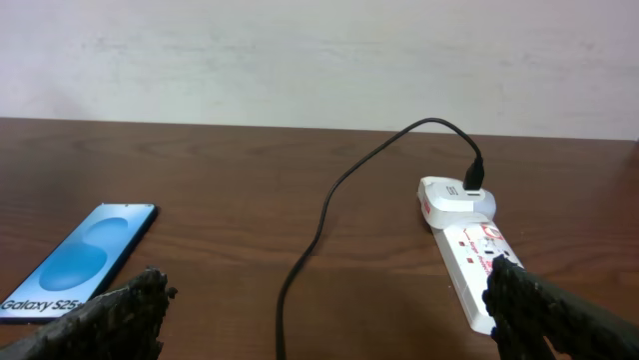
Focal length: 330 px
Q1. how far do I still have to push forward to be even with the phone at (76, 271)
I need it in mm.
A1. Approximately 163 mm.

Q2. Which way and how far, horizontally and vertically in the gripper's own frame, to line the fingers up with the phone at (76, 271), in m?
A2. It's 0.225 m left and 0.132 m down in the gripper's frame.

